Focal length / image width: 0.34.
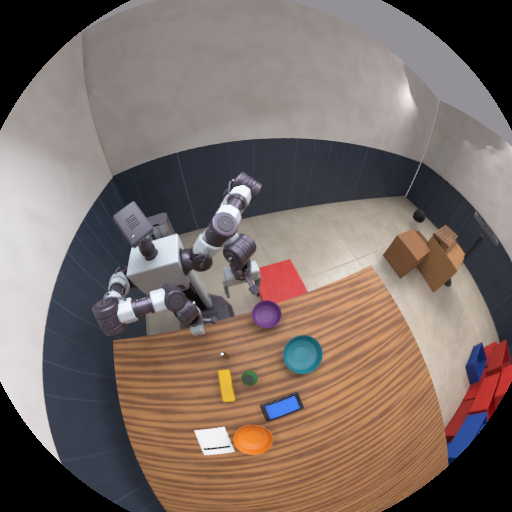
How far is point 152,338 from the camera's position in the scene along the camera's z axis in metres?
0.688

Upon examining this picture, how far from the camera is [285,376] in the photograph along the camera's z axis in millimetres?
605

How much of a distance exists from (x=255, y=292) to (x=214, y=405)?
55.4 centimetres

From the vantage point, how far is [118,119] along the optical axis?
0.942 metres

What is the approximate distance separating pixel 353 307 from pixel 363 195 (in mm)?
3300

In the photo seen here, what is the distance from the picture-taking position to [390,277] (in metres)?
1.922

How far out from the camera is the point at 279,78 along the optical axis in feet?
3.758

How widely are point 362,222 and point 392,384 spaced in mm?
2770

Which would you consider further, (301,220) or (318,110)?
(301,220)

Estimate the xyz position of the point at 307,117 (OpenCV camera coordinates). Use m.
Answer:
(0.650, -1.747, 1.605)

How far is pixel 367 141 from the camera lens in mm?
2023

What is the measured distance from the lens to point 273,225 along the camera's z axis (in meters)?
2.533

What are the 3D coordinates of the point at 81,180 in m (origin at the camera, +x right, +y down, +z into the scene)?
(-1.461, -0.632, 0.797)

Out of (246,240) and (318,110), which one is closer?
(246,240)

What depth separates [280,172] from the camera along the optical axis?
2.180 m

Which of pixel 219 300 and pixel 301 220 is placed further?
pixel 301 220

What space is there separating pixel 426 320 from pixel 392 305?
1.833m

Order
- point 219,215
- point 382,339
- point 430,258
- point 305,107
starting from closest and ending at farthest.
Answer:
point 219,215, point 382,339, point 305,107, point 430,258

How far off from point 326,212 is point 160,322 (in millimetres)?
2974

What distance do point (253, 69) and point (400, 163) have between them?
3706mm

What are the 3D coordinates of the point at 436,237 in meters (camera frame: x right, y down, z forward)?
(2.698, -0.277, 1.534)

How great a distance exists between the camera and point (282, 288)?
1.343 m

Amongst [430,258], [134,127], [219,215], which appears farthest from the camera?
[430,258]
